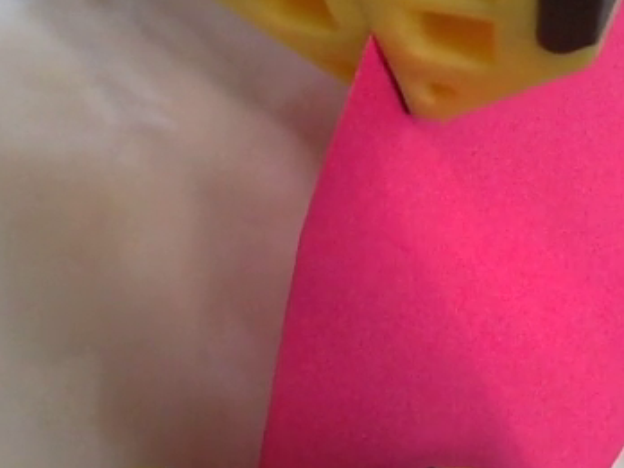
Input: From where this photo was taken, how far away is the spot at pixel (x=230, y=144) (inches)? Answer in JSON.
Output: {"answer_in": 5}
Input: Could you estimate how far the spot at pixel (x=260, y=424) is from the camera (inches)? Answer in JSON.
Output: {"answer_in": 5}
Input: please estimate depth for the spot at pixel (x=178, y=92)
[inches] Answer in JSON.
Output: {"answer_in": 5}
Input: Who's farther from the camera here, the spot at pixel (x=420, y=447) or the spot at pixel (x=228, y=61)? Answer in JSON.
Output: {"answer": "spot at pixel (x=228, y=61)"}
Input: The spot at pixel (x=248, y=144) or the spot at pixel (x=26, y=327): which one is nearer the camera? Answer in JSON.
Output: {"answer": "spot at pixel (x=26, y=327)"}
